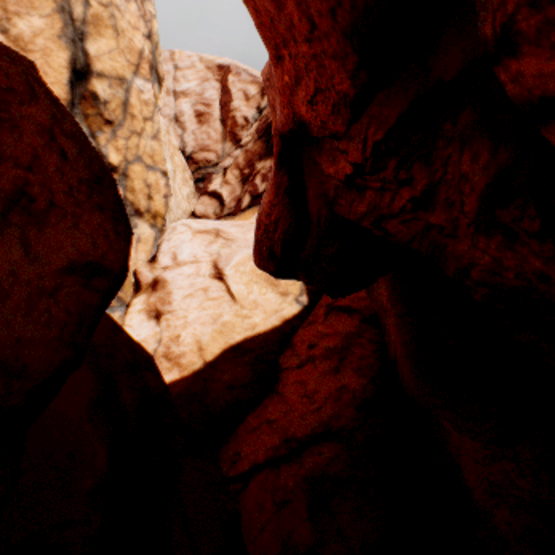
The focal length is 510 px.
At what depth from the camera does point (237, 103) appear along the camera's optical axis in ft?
121

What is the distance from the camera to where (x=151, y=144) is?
22137 mm

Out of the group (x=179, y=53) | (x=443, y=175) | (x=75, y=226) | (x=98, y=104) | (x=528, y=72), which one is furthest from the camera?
(x=179, y=53)

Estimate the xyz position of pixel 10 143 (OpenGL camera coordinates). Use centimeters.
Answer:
(-219, 111, -407)

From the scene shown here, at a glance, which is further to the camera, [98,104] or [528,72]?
[98,104]

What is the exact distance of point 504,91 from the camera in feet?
9.91

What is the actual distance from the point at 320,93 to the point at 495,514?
35.9 ft

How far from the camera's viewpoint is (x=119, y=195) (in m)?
4.78

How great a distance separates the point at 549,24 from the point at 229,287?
18550 millimetres

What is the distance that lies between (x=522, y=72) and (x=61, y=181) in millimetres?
3620

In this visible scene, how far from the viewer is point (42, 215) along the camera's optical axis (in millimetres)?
4315

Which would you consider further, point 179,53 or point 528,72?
point 179,53

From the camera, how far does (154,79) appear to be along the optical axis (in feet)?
79.8

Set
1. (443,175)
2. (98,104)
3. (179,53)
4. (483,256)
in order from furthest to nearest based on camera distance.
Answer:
(179,53)
(98,104)
(443,175)
(483,256)

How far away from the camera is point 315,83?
270 inches

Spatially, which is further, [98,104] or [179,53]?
[179,53]

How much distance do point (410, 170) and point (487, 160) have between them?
2.19 m

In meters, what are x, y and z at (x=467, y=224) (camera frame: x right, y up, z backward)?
(2.21, 0.64, -5.92)

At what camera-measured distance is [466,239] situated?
6.26 m

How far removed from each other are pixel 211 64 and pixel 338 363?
32.4 metres

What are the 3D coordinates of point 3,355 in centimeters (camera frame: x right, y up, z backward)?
(-217, -59, -423)

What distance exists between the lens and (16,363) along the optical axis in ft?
14.2

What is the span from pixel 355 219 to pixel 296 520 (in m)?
10.1
